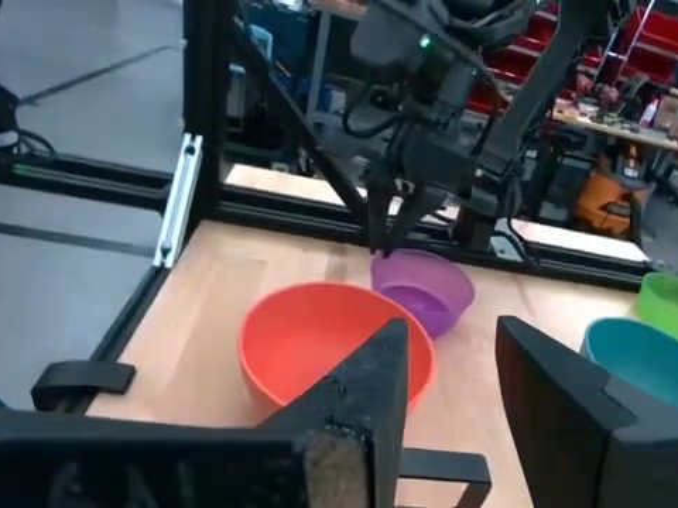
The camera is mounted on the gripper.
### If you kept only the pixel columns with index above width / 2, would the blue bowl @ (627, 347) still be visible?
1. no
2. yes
2

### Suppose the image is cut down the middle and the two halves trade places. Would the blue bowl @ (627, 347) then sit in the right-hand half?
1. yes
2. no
2

